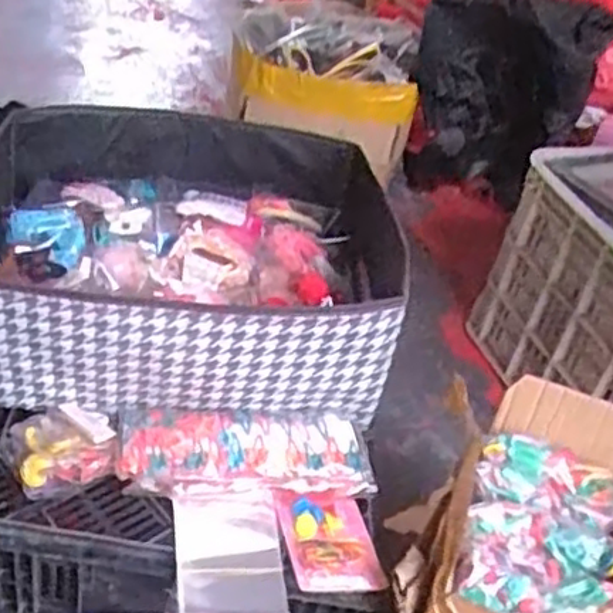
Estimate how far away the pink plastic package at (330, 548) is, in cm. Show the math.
Opposite edges: (274, 492), (387, 586)
Physical size ≈ 13.1 cm
Apparent size = √((387 - 274)² + (586 - 492)²) = 147 px
Focal length ≈ 840 px
Depth = focal length · physical size / apparent size = 840 · 13.1 / 147 = 74.9 cm
